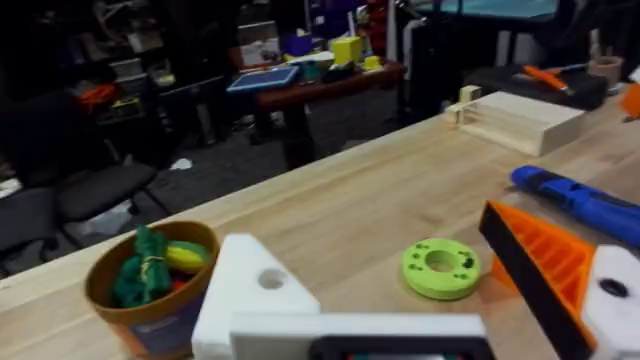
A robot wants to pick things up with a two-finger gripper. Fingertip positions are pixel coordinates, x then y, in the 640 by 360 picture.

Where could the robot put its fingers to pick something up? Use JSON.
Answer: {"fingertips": [[426, 308], [439, 270]]}

